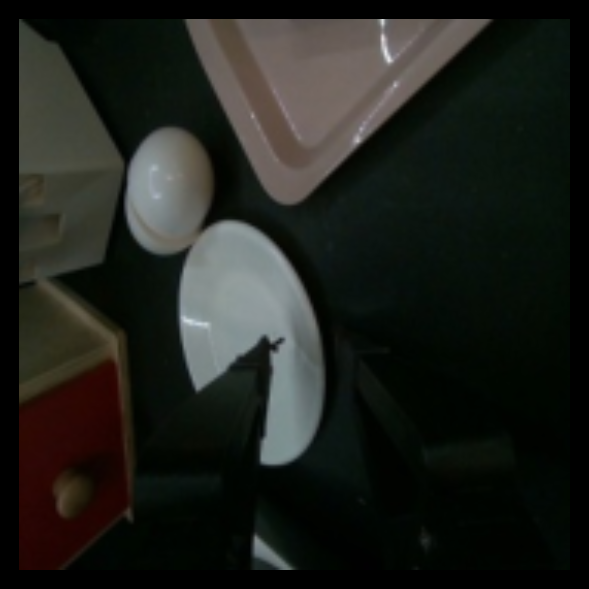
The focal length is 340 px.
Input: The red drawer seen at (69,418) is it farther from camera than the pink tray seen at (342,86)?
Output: Yes
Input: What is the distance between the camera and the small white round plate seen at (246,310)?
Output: 17 cm
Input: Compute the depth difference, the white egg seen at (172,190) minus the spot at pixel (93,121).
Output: -6 cm
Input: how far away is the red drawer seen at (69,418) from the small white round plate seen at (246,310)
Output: 16 cm
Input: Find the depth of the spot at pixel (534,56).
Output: 9 cm
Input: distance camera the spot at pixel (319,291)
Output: 15 cm
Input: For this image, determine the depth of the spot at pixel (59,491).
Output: 23 cm
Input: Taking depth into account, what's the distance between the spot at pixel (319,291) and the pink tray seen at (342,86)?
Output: 6 cm
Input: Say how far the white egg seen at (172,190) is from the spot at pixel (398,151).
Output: 10 cm
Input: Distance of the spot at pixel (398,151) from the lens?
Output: 12 cm
